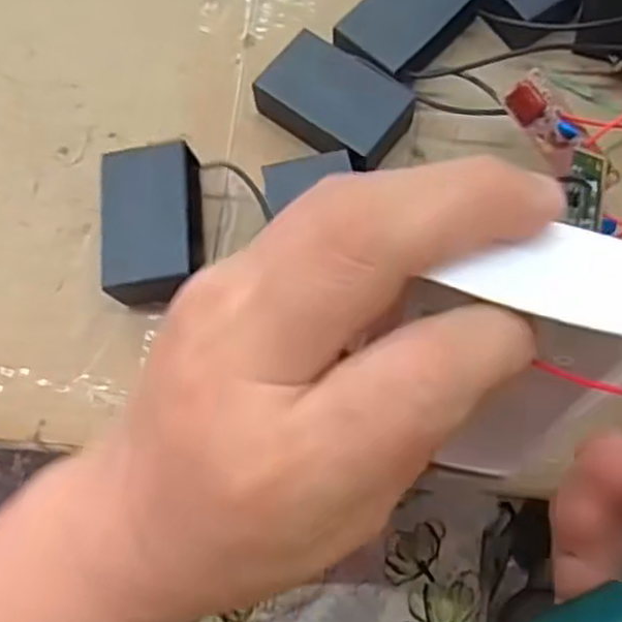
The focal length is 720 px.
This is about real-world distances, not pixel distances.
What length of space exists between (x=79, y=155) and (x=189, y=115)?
4.1cm

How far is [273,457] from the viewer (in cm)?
13.3

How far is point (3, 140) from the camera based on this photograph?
10.22 inches

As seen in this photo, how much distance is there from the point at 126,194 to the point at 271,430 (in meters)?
0.125

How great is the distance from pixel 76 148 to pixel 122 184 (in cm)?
3.8

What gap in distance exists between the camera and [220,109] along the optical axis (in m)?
0.259

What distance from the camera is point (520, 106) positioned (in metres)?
0.223

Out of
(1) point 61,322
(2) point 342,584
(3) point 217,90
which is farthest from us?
(2) point 342,584

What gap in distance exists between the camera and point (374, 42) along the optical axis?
0.800 ft

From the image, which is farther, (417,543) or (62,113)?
(417,543)

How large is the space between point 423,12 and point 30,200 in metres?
0.150

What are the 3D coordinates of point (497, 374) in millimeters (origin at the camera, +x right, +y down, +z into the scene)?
(35, 12, 137)

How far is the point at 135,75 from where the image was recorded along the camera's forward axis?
0.266 m

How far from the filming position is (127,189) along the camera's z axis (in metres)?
0.231

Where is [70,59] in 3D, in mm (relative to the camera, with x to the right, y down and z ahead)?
(-89, -93, 267)

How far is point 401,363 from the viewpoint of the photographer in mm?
130

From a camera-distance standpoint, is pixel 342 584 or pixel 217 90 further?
pixel 342 584

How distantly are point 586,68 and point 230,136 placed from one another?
12.8 cm

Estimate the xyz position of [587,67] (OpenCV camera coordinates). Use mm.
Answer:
(98, -86, 254)

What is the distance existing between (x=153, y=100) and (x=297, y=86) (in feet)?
0.185

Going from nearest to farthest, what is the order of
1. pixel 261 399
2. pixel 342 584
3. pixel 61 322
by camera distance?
pixel 261 399 → pixel 61 322 → pixel 342 584

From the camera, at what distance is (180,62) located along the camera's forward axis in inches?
10.49
